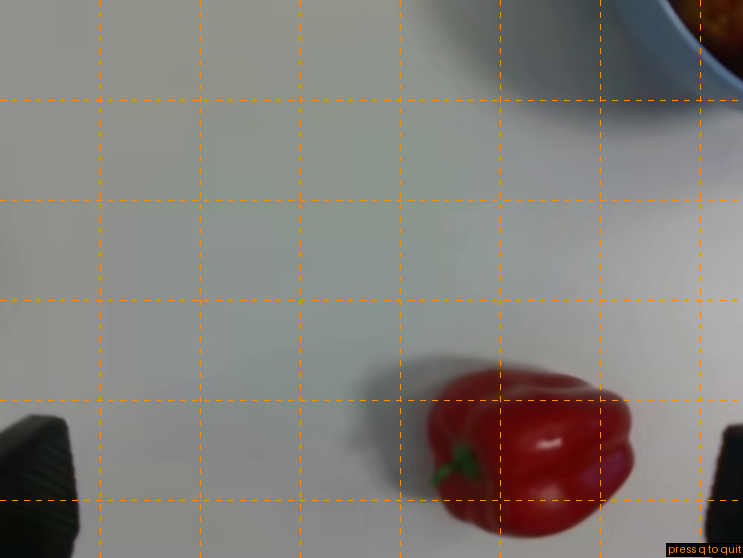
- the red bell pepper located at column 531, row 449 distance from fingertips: 199mm
